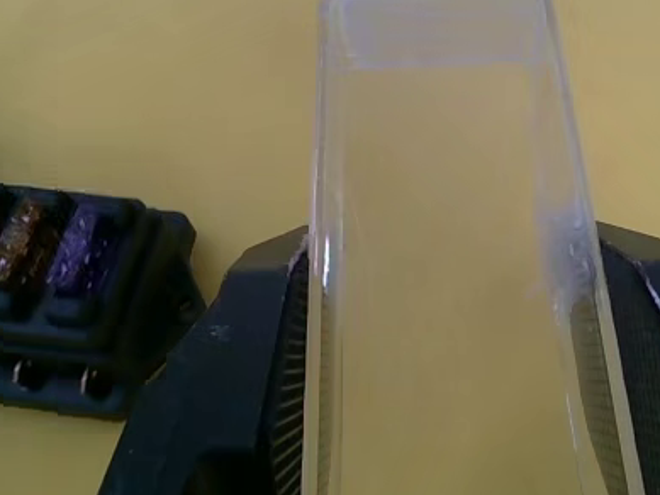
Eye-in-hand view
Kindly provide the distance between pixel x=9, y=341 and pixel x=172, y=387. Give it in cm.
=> about 8.9 centimeters
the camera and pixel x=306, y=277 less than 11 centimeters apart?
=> yes
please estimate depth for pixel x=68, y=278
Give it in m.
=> about 0.138 meters
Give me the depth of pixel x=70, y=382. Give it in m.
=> about 0.145 meters
